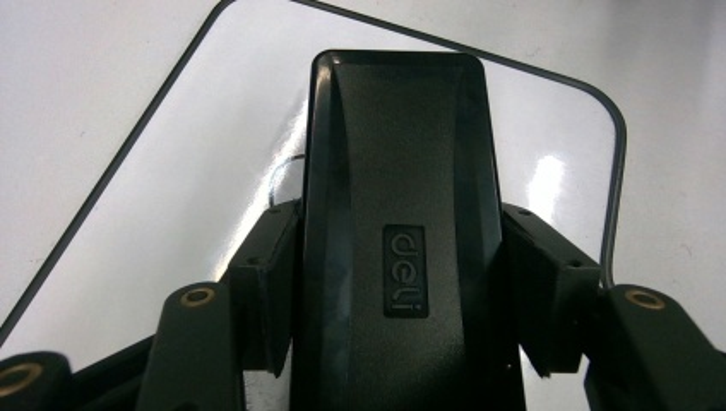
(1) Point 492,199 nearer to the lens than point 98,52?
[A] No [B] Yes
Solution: B
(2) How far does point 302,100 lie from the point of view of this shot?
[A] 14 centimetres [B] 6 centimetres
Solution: A
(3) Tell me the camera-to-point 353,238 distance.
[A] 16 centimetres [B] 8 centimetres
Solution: B
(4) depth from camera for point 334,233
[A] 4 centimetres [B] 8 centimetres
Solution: B
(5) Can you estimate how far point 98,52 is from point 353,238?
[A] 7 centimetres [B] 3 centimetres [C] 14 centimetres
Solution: C
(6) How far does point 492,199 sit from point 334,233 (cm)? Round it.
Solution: 4 centimetres
